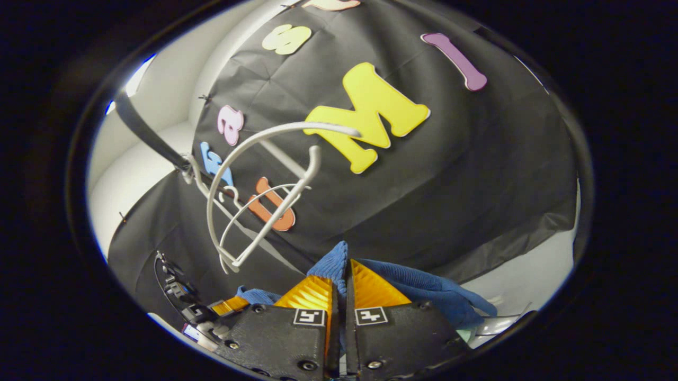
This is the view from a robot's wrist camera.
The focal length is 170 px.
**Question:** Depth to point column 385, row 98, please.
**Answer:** 42.9 centimetres

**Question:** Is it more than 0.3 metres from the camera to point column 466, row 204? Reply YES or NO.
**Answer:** YES

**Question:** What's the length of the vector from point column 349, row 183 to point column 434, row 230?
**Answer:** 41.5 centimetres

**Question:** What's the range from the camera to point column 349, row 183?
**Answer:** 61.4 centimetres

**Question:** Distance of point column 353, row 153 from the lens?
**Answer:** 55.5 centimetres

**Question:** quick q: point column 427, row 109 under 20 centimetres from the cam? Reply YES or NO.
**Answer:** NO

